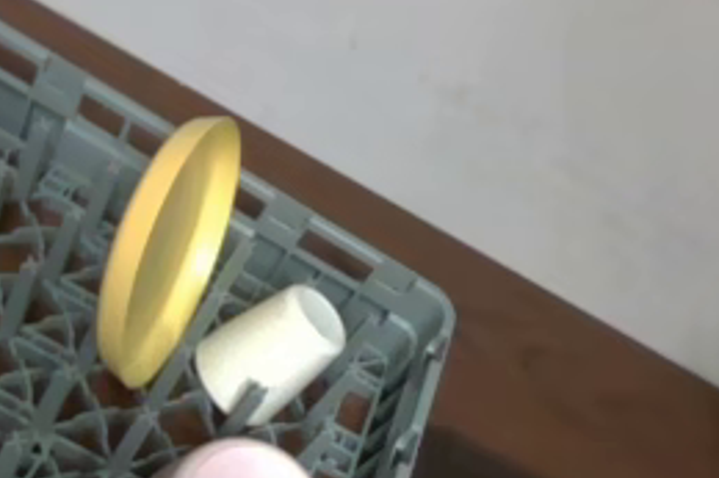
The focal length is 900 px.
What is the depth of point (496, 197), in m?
0.875
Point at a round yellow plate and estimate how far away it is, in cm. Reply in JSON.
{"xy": [181, 203], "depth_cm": 55.6}
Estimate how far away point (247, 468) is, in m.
0.540
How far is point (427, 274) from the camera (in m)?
0.868
